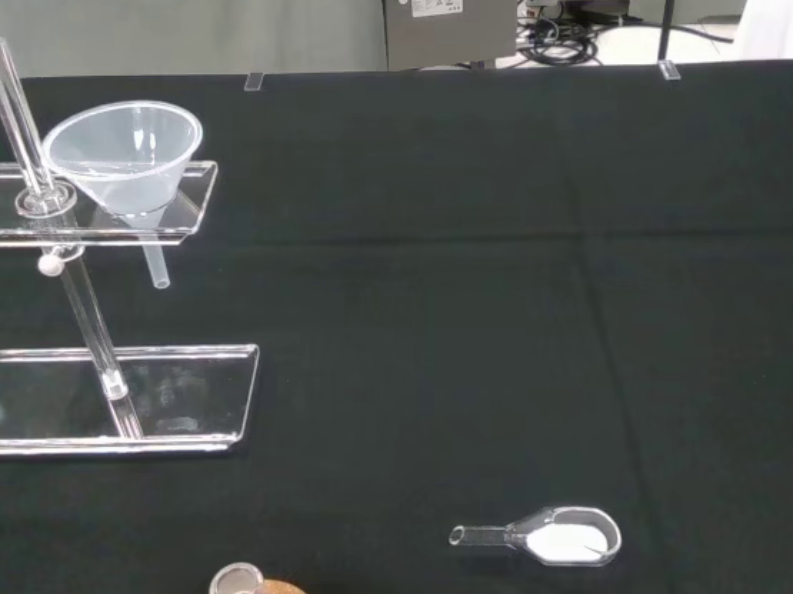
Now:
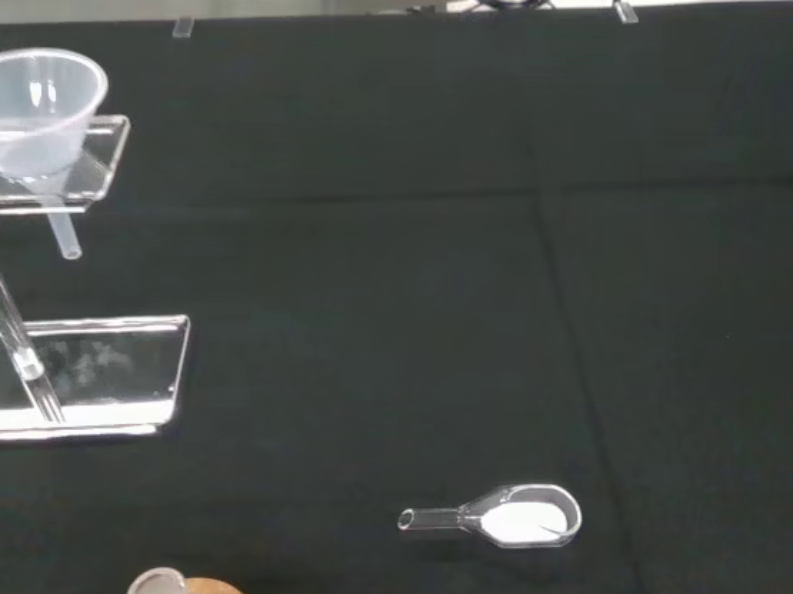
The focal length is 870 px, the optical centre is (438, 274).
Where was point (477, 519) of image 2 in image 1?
[523, 537]
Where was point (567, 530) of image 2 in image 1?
[608, 550]
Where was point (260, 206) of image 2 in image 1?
[323, 246]
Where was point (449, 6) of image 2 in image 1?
[498, 62]
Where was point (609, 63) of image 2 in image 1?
[652, 117]
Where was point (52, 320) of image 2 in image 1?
[135, 346]
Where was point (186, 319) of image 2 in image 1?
[256, 347]
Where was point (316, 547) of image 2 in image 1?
[373, 558]
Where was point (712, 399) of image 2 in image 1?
[747, 433]
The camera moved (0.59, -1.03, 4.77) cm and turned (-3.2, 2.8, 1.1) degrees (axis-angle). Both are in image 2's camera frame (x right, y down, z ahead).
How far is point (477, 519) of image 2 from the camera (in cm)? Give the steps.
Match in image 1: (523, 537)
Lens distortion: small
With the camera's turn undone = (523, 537) rotated by (3.2, -2.8, -1.1) degrees = (484, 483)
Shift in y = 483 - 519 = -36 px
Pixels from centre = 483 - 274 = 209 px
Depth = (focal length * move down - pixels from centre * move ahead) / shift = (870 * (-1.03) - 209 * 4.77) / (-36) = (-896.1 - 996.93) / (-36) = -1893.03 / (-36) = 52.6 cm
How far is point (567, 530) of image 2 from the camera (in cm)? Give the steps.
Match in image 1: (608, 550)
Lens distortion: small
With the camera's turn undone = (608, 550) rotated by (3.2, -2.8, -1.1) degrees = (567, 493)
Shift in y = 493 - 530 = -37 px
Pixels from centre = 493 - 274 = 219 px
Depth = (focal length * move down - pixels from centre * move ahead) / shift = (870 * (-1.03) - 219 * 4.77) / (-37) = (-896.1 - 1044.63) / (-37) = -1940.73 / (-37) = 52.5 cm
